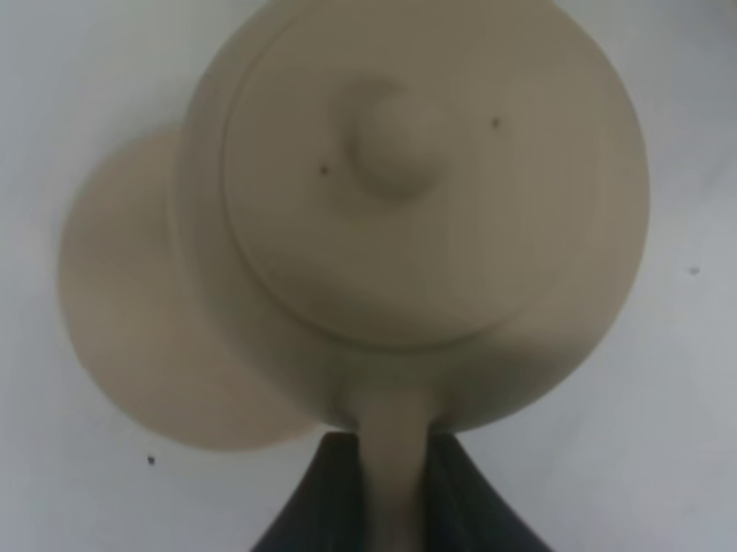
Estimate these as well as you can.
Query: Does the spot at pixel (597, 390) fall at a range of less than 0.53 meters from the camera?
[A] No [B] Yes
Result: B
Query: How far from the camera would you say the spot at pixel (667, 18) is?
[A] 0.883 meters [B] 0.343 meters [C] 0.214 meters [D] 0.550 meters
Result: C
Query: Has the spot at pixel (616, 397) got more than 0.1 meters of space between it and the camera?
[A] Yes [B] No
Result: A
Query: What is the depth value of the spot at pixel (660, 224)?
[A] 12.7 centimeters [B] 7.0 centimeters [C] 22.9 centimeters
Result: C
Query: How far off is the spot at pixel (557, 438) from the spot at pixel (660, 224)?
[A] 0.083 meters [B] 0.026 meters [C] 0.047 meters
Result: A
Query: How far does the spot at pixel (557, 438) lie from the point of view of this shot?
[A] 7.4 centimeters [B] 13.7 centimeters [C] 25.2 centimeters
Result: C
